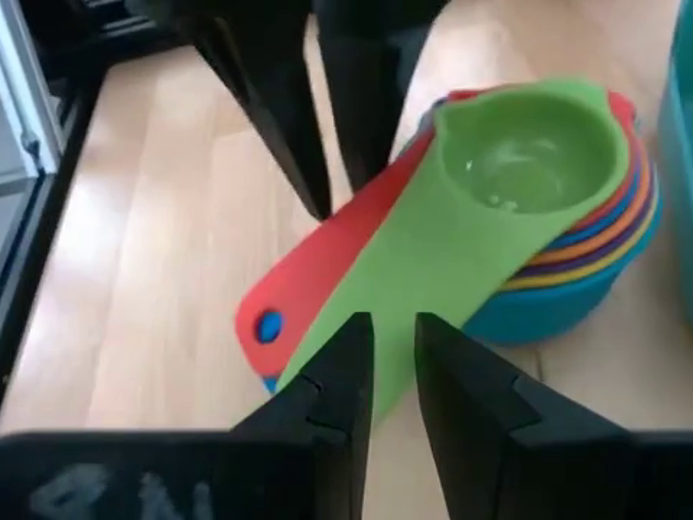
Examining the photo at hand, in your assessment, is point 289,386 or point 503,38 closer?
point 289,386

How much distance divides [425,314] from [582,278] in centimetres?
5.5

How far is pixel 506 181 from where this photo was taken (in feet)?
0.465

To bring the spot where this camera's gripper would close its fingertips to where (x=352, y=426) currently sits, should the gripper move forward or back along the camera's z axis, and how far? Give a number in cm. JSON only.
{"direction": "back", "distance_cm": 4.5}

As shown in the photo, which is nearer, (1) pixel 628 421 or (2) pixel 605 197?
(2) pixel 605 197

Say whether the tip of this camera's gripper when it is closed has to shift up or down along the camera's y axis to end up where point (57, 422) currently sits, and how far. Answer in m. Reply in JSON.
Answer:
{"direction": "down", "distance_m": 0.051}

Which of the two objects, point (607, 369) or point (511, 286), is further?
point (607, 369)

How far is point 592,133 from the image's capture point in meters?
0.135

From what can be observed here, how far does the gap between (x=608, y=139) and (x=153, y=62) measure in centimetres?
32.2

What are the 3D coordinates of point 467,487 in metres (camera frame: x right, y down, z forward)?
(0.020, 0.038, 0.077)

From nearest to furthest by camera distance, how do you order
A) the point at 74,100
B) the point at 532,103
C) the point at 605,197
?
1. the point at 605,197
2. the point at 532,103
3. the point at 74,100

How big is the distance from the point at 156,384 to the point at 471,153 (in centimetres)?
15.7

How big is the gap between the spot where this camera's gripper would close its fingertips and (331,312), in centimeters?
2.3

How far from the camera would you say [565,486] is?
4.8 centimetres

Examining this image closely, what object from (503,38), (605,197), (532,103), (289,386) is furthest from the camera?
(503,38)

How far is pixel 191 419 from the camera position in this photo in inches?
7.34

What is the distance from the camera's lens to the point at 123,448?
0.109ft

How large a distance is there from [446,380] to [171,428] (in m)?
0.148

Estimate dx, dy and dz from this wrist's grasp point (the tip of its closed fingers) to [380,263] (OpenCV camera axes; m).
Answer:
(-0.003, -0.017, 0.016)

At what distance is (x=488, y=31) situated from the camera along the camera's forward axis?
11.15 inches

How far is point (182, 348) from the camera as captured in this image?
20.5 centimetres

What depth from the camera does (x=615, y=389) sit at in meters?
0.159

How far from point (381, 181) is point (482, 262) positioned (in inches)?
1.63

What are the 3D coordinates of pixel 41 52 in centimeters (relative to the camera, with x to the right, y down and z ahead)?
(-20.7, -14.0, 31.5)

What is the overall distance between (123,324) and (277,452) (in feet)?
0.695

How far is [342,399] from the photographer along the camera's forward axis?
0.065 m

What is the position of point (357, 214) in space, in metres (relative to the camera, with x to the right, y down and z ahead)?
(0.003, -0.013, 0.138)
